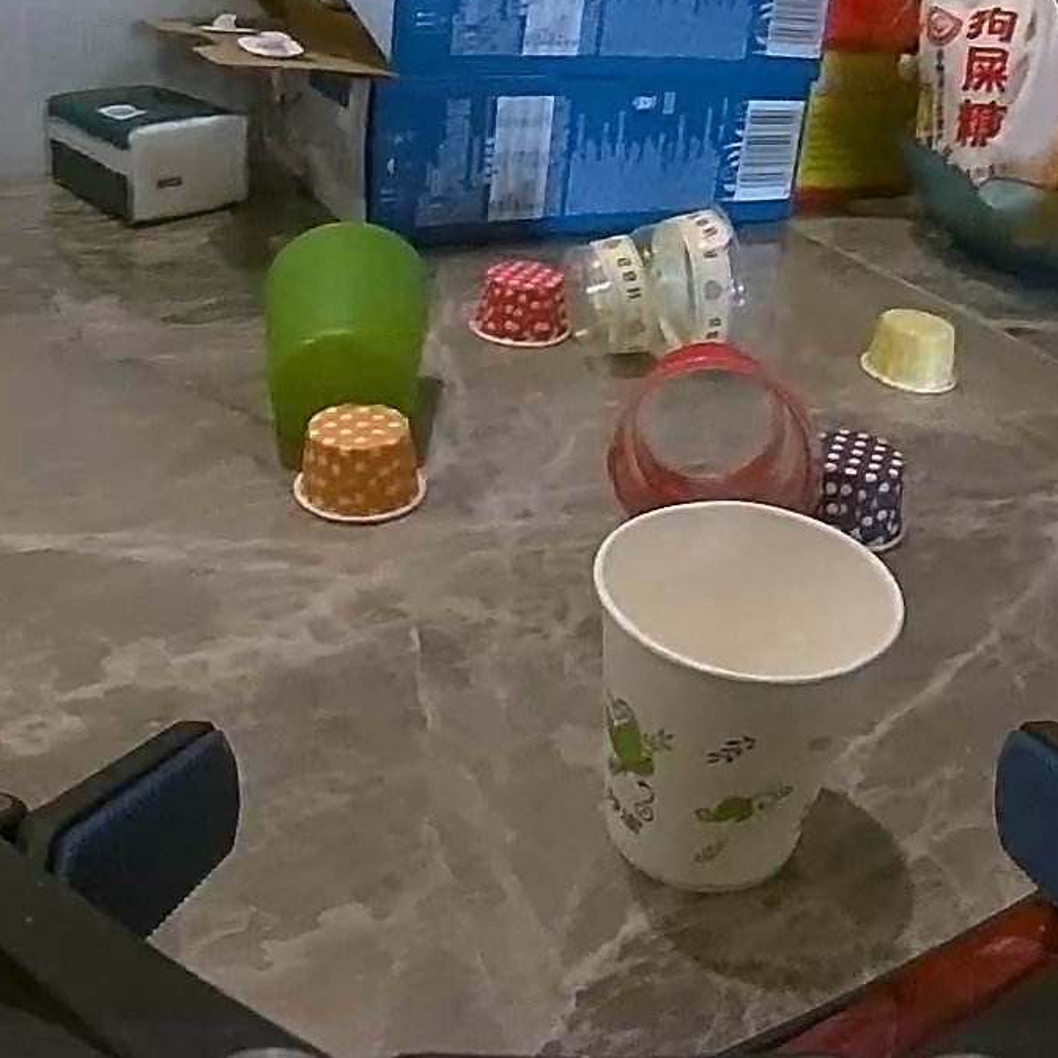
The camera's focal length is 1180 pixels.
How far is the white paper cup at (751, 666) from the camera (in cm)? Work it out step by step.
True size ≈ 9.5 cm
Edges: (744, 503), (762, 879)
Size in pixels = √((762 − 744)² + (879 − 503)²) = 376 px
Distance from the camera = focal length × true size ÷ size in pixels = 1180 × 9.5 ÷ 376 = 29.8 cm
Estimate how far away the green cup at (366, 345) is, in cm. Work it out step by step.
True size ≈ 6.1 cm
Edges: (266, 345), (422, 345)
Size in pixels = 422 − 266 = 156 px
Distance from the camera = focal length × true size ÷ size in pixels = 1180 × 6.1 ÷ 156 = 46.1 cm
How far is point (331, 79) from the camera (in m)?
0.667
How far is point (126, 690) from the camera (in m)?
0.325
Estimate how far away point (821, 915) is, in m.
0.280
